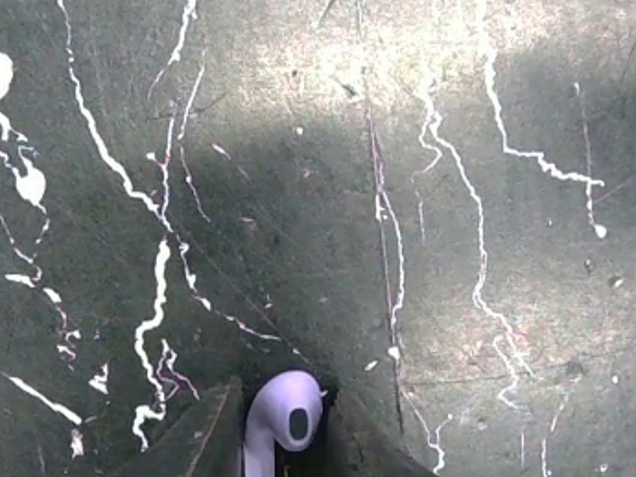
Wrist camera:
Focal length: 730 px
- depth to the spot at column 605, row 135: 0.145 m.
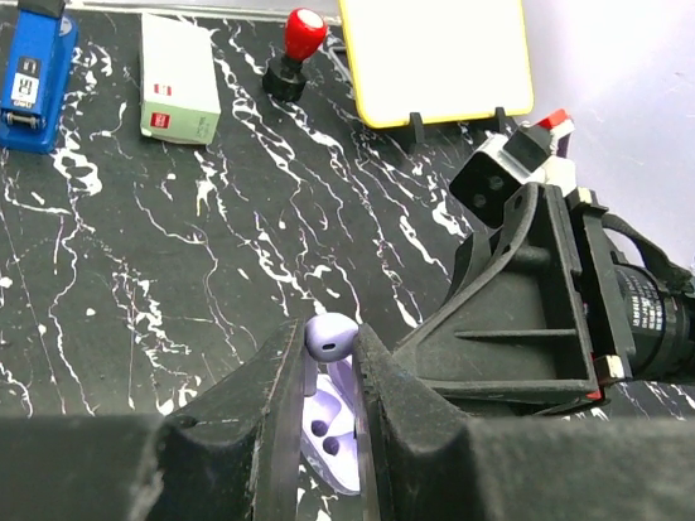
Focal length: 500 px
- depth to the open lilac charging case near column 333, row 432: 0.184 m.
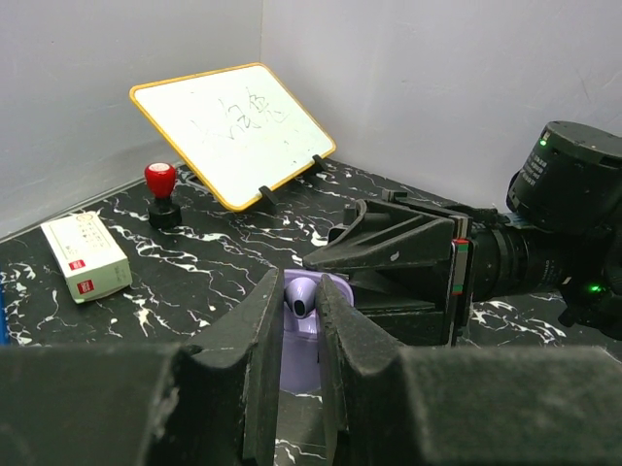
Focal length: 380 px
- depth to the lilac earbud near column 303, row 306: 0.139 m.
